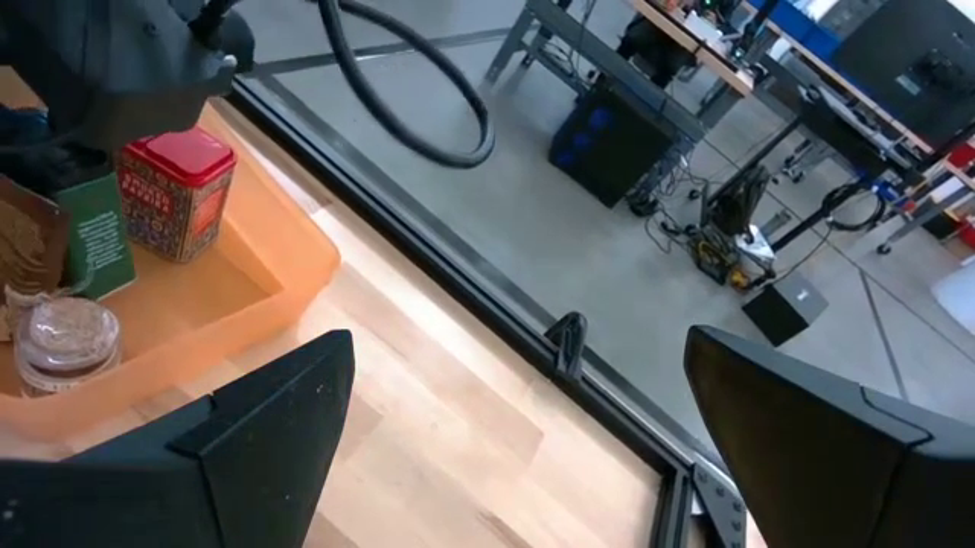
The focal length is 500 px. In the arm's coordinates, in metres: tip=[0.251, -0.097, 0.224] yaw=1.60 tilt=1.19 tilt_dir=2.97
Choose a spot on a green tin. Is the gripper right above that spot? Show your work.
Green tin: pixel (93, 236)
Where the gripper would land: below the picture
Error right in the picture ≈ -0.156 m
Error up in the picture ≈ 0.126 m
Picture right, in the arm's axes = (cos(yaw), sin(yaw)) = (cos(1.60), sin(1.60)) = (-0.029, 1.000)
Picture up, in the arm's axes = (-sin(yaw), cos(yaw)) = (-1.000, -0.029)
Move = error right * picture right + error up * picture up = -0.156 * (-0.029, 1.000) + 0.126 * (-1.000, -0.029) = (-0.121, -0.160) m
Target = tip + move = (0.251, -0.097) + (-0.121, -0.160) = (0.130, -0.257) m
Length of the move = sqrt((-0.121)^2 + (-0.160)^2) = 0.201 m
Lined up (within 0.02 m)? 0.201 >= 0.02, so no
